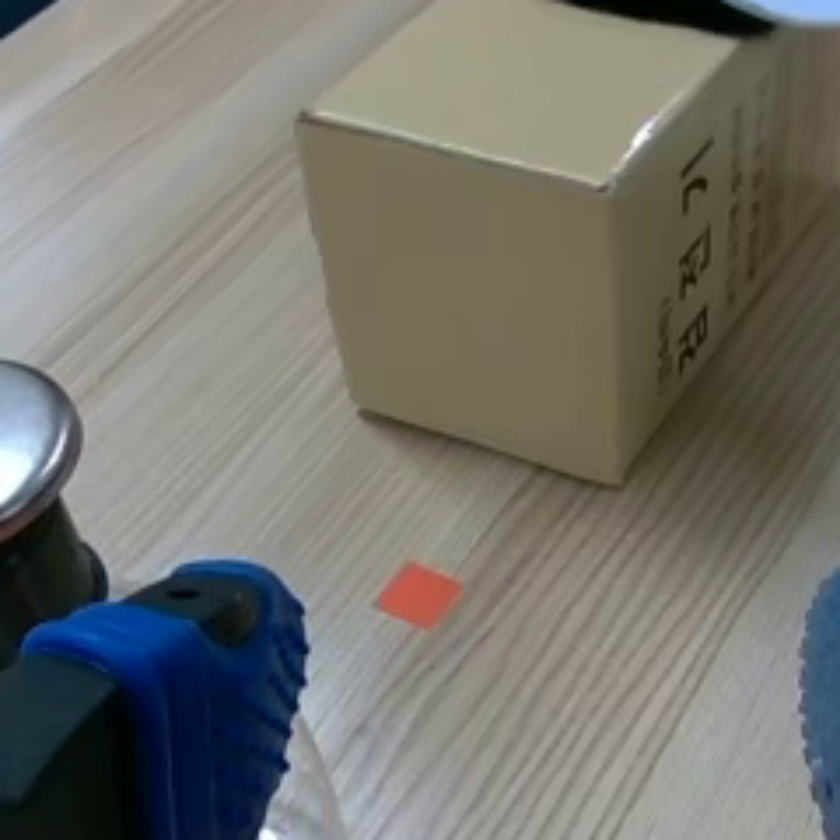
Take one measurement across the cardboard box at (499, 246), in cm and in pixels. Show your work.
Physical size ≈ 13.9 cm
Edge pixels: (379, 411), (661, 28)
Size in the image = √((661 - 379)² + (411 - 28)²) = 476 px
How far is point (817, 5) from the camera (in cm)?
37.5
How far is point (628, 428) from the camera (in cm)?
39.2
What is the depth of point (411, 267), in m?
0.386
